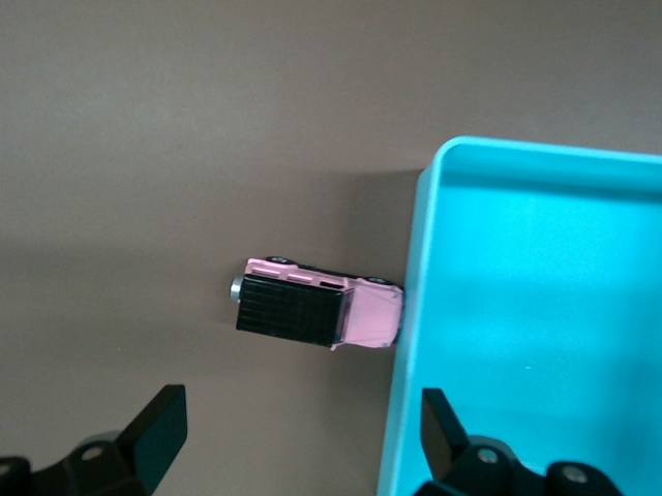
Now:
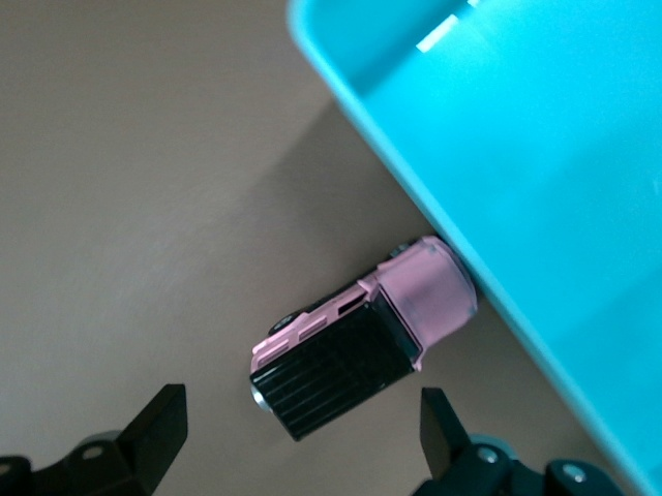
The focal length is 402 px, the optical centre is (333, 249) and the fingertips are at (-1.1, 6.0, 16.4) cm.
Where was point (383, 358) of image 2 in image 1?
[322, 327]
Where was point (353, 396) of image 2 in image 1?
[289, 332]
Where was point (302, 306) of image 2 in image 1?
[296, 260]
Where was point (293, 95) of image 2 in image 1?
[407, 148]
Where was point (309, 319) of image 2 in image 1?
[299, 272]
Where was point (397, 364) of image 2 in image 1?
[326, 336]
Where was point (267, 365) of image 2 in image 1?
[259, 276]
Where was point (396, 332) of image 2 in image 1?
[339, 320]
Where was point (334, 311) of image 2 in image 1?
[318, 281]
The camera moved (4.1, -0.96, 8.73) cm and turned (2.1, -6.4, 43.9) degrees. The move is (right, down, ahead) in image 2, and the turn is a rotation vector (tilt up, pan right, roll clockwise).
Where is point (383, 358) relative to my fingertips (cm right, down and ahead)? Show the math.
Match in image 1: (322, 327)
Lens distortion: small
Without the rotation = (322, 327) rotated by (-2.1, 6.4, -43.9) degrees = (427, 311)
Shift in y = 311 - 358 = -47 px
Pixels from centre = 311 - 249 = 62 px
Depth = (focal length * move down - pixels from centre * move ahead) / shift = (402 * (-0.96) - 62 * 8.73) / (-47) = (-385.92 - 541.26) / (-47) = -927.18 / (-47) = 19.7 cm
Right of the camera = (x - centre x) * depth / focal length = (383 - 333) * 19.7 / 402 = 2.5 cm
Down from the camera = (y - centre y) * depth / focal length = (358 - 249) * 19.7 / 402 = 5.3 cm
From the fingertips = (right, down, depth) - fingertips = (2.5, 5.3, 19.7) - (-1.1, 6.0, 16.4) = (3.6, -0.7, 3.3) cm
Between the fingers? no
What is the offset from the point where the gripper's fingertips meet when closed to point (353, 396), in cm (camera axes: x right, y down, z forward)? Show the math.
Match in image 1: (289, 332)
Lens distortion: small
Without the rotation = (289, 332) rotated by (-2.1, 6.4, -43.9) degrees = (406, 337)
Shift in y = 337 - 396 = -59 px
Pixels from centre = 337 - 249 = 88 px
Depth = (focal length * move down - pixels from centre * move ahead) / shift = (402 * (-0.96) - 88 * 8.73) / (-59) = (-385.92 - 768.24) / (-59) = -1154.16 / (-59) = 19.6 cm
Right of the camera = (x - centre x) * depth / focal length = (353 - 333) * 19.6 / 402 = 1.0 cm
Down from the camera = (y - centre y) * depth / focal length = (396 - 249) * 19.6 / 402 = 7.2 cm
From the fingertips = (right, down, depth) - fingertips = (1.0, 7.2, 19.6) - (-1.1, 6.0, 16.4) = (2.1, 1.2, 3.2) cm
Between the fingers? no
